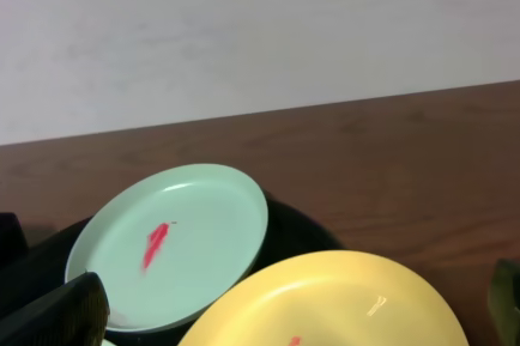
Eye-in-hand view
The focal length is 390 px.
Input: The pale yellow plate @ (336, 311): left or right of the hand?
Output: Right
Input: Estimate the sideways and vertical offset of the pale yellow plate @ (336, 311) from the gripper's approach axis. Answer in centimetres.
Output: Right: 3.3 centimetres / down: 13.5 centimetres
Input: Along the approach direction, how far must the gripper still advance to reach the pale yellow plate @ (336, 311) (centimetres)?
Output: Approx. 12.5 centimetres
